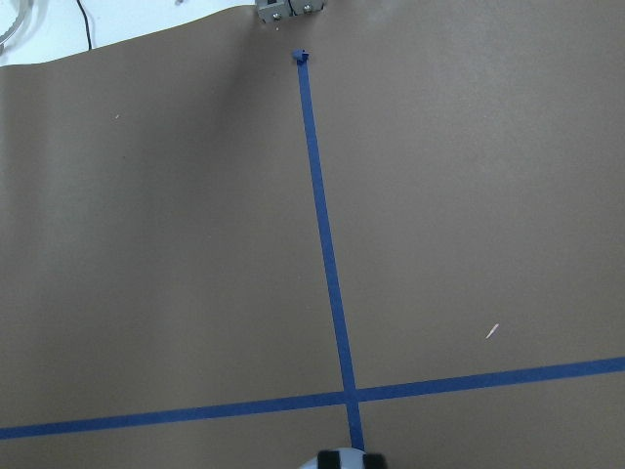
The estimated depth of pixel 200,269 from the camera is 42 centimetres.
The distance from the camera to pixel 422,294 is 37 centimetres.
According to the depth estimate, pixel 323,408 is 37 centimetres from the camera.
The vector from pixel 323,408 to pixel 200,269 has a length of 17 centimetres.
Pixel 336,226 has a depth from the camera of 40 centimetres.
